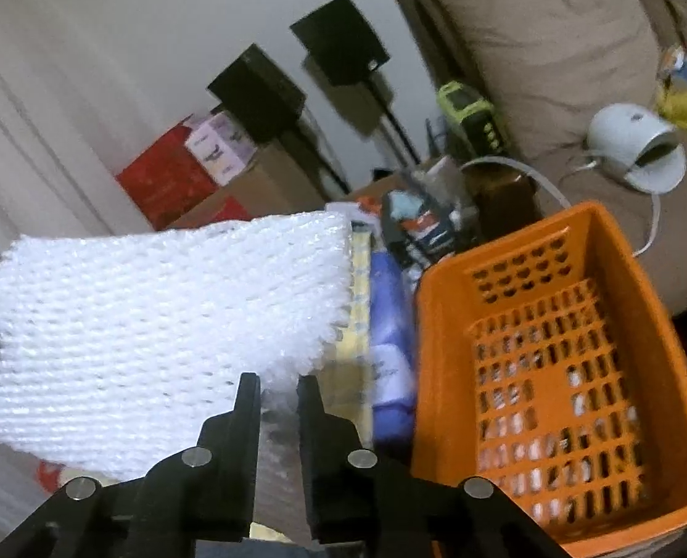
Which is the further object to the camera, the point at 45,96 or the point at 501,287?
the point at 45,96

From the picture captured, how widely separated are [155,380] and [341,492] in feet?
0.29

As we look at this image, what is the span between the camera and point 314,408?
0.331 ft

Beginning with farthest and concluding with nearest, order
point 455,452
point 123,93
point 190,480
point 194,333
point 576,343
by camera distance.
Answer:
point 123,93 → point 576,343 → point 455,452 → point 194,333 → point 190,480

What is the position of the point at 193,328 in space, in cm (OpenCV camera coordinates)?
(-5.7, 1.9, 13.8)

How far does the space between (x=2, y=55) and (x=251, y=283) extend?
1.17 metres

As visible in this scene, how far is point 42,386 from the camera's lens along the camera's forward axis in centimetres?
11.2

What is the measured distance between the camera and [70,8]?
81.5 centimetres

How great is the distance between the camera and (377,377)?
0.35 meters

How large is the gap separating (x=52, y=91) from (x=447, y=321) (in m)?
1.15

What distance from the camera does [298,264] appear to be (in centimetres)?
15.8

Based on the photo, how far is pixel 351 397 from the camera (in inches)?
13.12

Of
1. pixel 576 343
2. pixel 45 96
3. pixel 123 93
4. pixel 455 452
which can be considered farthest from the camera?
pixel 123 93

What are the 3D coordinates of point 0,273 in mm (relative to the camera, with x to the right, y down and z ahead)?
(-163, -3, 127)

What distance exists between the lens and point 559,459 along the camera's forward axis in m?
0.28

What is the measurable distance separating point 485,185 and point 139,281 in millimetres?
458

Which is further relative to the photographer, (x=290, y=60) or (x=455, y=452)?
(x=290, y=60)

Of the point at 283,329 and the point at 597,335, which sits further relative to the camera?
the point at 597,335

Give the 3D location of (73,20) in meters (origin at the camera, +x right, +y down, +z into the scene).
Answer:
(-0.891, -0.938, 0.842)

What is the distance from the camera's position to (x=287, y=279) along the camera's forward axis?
154 mm

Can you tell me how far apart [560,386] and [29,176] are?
1.05 metres

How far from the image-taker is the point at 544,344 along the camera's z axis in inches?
14.64
